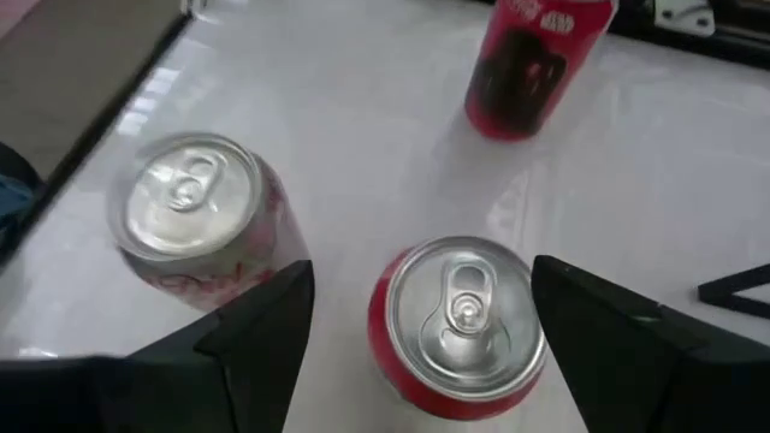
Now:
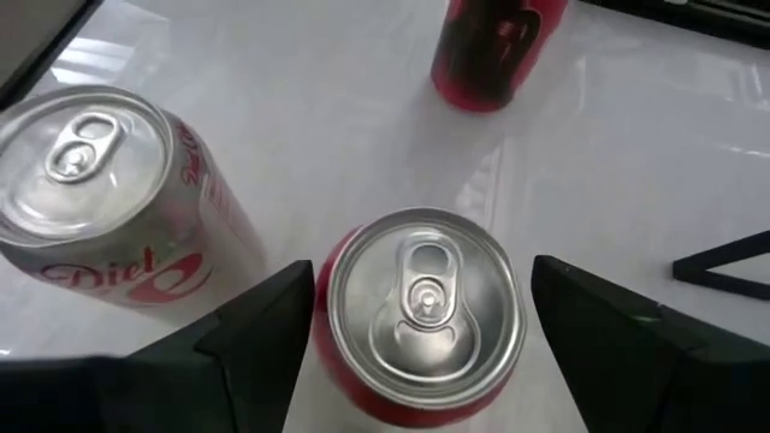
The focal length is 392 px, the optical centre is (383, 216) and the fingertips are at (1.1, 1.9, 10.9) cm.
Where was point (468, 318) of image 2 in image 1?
[501, 327]
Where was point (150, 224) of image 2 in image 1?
[242, 246]
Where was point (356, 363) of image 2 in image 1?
[410, 363]
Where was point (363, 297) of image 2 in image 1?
[414, 308]
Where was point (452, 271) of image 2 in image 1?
[488, 288]
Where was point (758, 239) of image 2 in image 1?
out of view
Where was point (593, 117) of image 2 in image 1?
[619, 143]
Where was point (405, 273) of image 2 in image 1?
[449, 289]
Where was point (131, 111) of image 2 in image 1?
[228, 154]
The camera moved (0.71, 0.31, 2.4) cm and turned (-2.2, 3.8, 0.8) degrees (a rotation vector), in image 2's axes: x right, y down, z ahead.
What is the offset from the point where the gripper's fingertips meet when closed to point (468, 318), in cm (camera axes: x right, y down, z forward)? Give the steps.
Same point in image 1: (501, 327)
Lens distortion: small
Without the rotation = (501, 327) rotated by (2.2, -3.8, -0.8) degrees = (474, 308)
Disparity in y = 308 - 318 = -10 px
Pixels from centre = 308 - 216 = 92 px
Depth = (focal length * move down - pixels from centre * move ahead) / disparity = (392 * 0.31 - 92 * 2.4) / (-10) = (121.52 - 220.8) / (-10) = -99.28 / (-10) = 9.9 cm
Right of the camera = (x - centre x) * depth / focal length = (468 - 383) * 9.9 / 392 = 2.1 cm
Down from the camera = (y - centre y) * depth / focal length = (318 - 216) * 9.9 / 392 = 2.6 cm
From the fingertips = (right, down, depth) - fingertips = (2.1, 2.6, 9.9) - (1.1, 1.9, 10.9) = (1.0, 0.7, -1.0) cm
Is that point where the fingertips would close? yes
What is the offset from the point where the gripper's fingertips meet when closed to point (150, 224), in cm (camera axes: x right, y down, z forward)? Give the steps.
Same point in image 1: (242, 246)
Lens distortion: small
Without the rotation = (242, 246) rotated by (2.2, -3.8, -0.8) degrees = (213, 234)
Disparity in x = 213 - 150 = 63 px
Pixels from centre = 213 - 383 = -170 px
Depth = (focal length * move right - pixels from centre * move ahead) / disparity = (392 * 0.71 - (-170) * 2.4) / 63 = (278.32 - (-408)) / 63 = 686.32 / 63 = 10.9 cm
Right of the camera = (x - centre x) * depth / focal length = (150 - 383) * 10.9 / 392 = -6.5 cm
Down from the camera = (y - centre y) * depth / focal length = (224 - 216) * 10.9 / 392 = 0.2 cm
From the fingertips = (right, down, depth) - fingertips = (-6.5, 0.2, 10.9) - (1.1, 1.9, 10.9) = (-7.6, -1.7, 0.0) cm
Is that point where the fingertips would close? no
